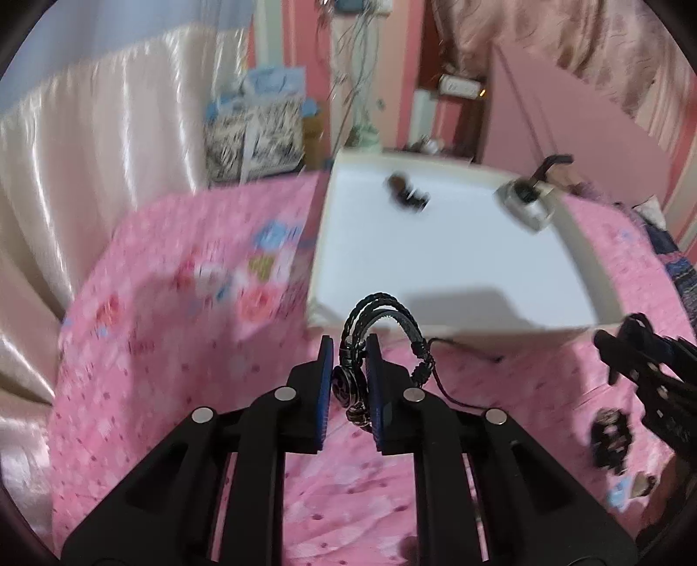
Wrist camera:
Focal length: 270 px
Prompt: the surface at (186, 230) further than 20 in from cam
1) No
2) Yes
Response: 1) No

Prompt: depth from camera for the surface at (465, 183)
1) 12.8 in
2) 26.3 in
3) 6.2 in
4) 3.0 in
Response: 1) 12.8 in

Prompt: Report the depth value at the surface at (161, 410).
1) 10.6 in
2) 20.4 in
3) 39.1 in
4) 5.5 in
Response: 4) 5.5 in

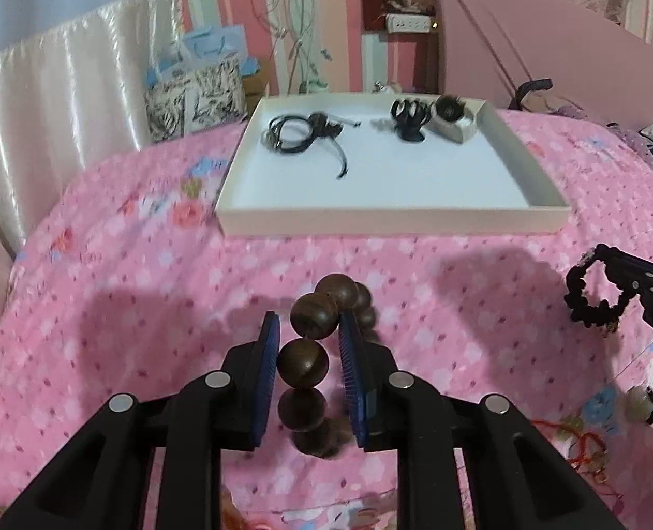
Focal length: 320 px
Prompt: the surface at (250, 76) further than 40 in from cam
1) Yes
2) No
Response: 2) No

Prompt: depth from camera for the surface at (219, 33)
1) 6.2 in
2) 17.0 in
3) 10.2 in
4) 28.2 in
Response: 4) 28.2 in

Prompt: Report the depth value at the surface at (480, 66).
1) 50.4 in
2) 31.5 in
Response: 2) 31.5 in

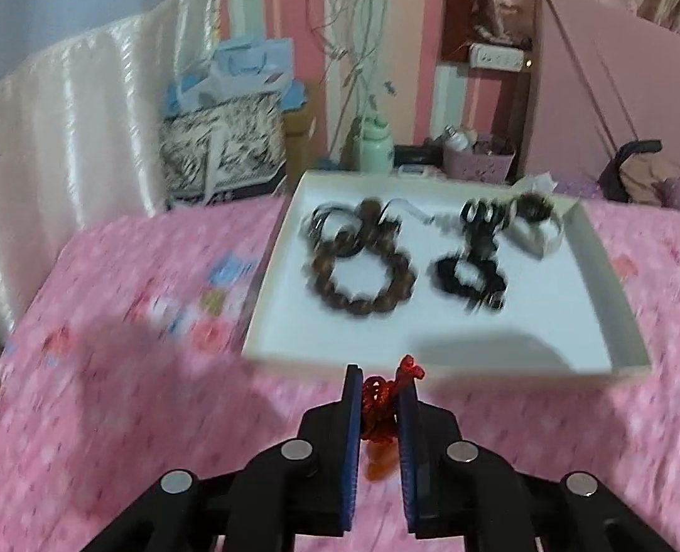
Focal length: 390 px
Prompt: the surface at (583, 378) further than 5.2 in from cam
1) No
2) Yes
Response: 2) Yes

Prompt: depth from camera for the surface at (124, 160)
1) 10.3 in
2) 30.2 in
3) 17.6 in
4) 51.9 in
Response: 3) 17.6 in

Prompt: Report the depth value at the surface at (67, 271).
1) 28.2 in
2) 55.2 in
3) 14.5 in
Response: 3) 14.5 in

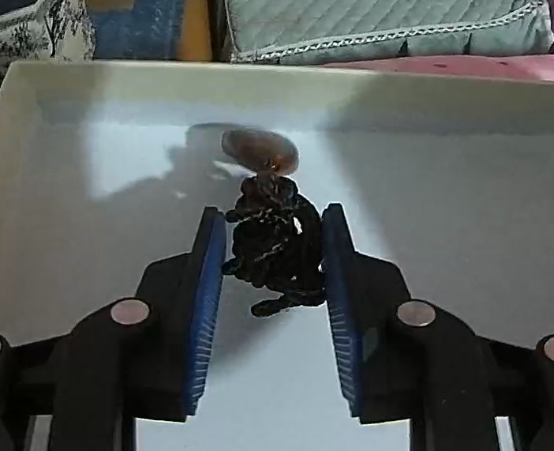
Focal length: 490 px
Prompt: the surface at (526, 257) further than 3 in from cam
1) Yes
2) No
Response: 1) Yes

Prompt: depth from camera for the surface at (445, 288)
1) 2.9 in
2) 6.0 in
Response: 2) 6.0 in

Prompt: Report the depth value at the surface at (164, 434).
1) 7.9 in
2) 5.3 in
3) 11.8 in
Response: 2) 5.3 in

